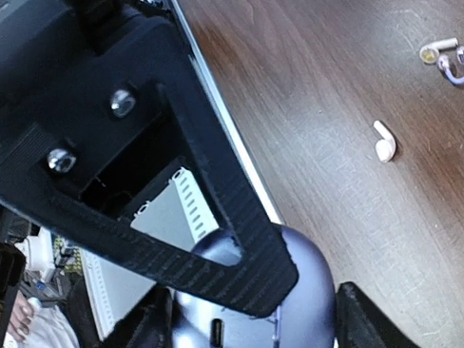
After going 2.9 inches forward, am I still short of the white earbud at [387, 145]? yes
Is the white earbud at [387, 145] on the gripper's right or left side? right
